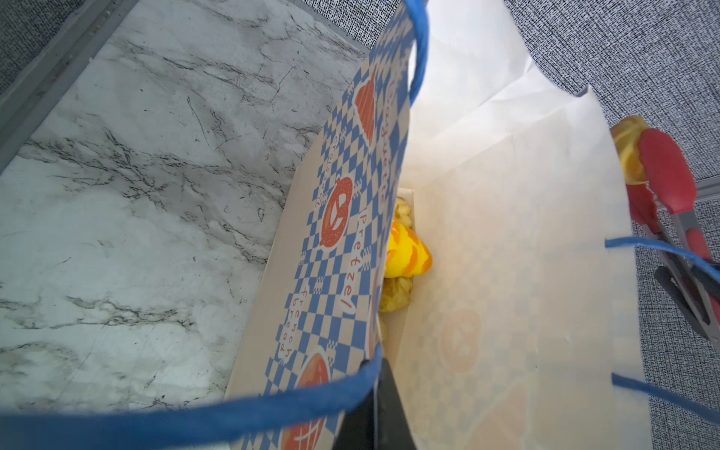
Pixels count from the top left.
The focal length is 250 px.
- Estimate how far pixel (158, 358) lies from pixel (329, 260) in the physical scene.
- roughly 220 mm
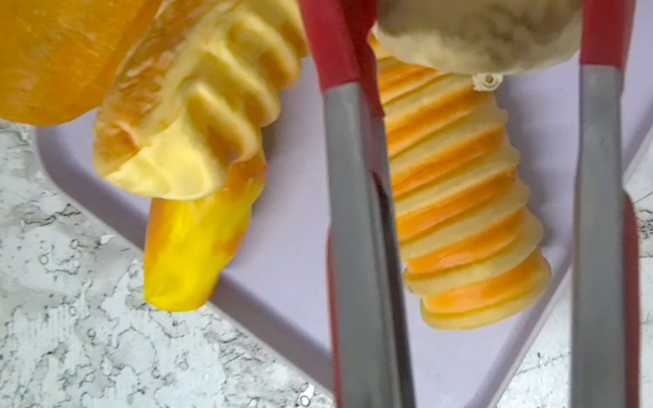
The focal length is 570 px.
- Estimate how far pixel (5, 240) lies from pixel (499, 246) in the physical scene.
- roughly 288 mm
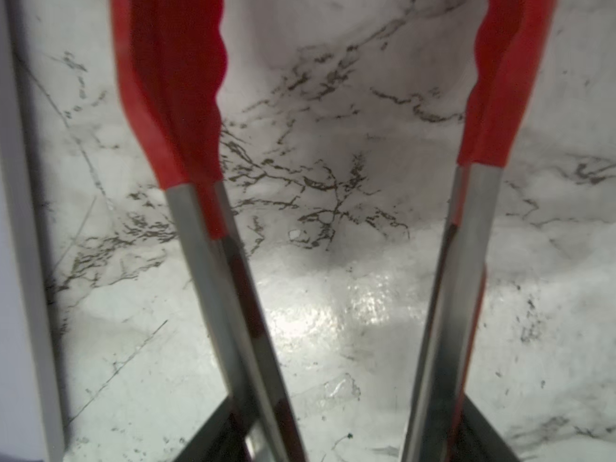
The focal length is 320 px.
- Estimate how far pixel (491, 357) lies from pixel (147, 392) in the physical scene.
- roughly 156 mm
